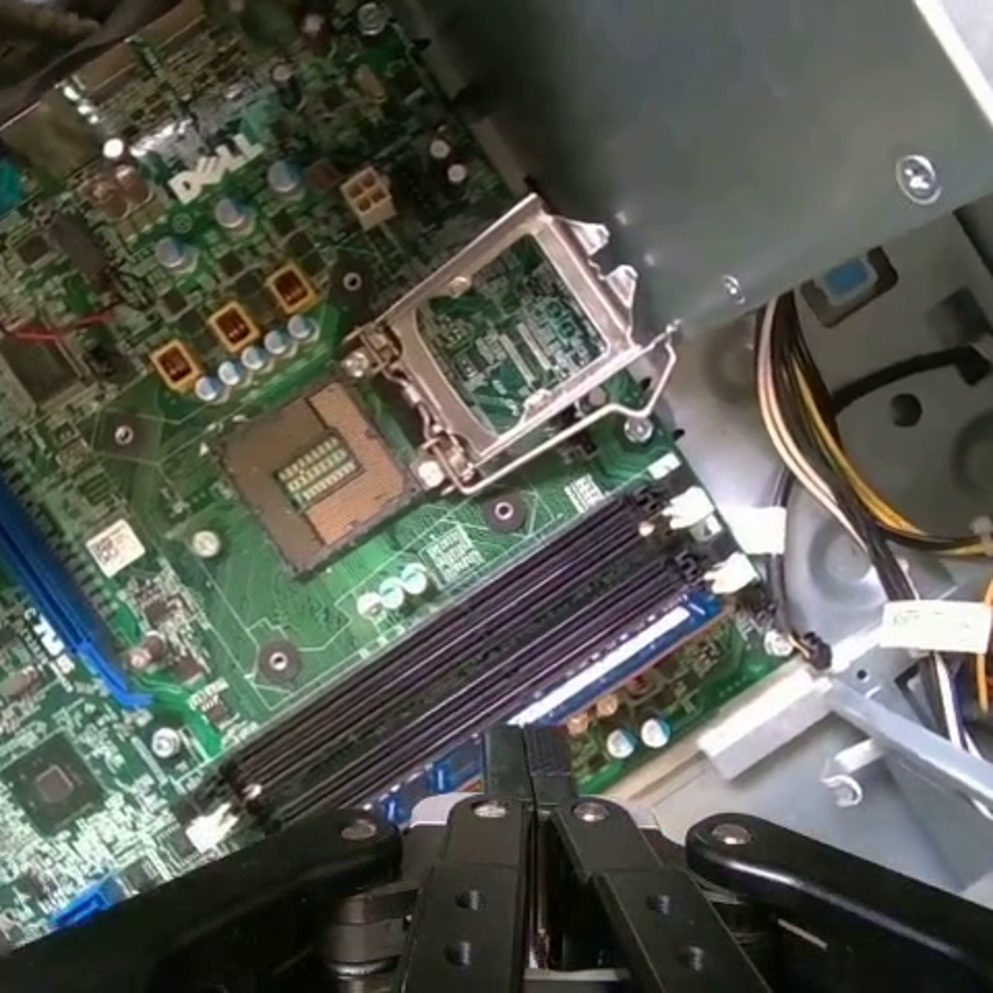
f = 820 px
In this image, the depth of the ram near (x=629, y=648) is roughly 20.5 centimeters.
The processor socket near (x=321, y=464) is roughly 3.9 centimeters across.
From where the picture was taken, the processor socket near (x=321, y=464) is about 22.3 centimeters away.
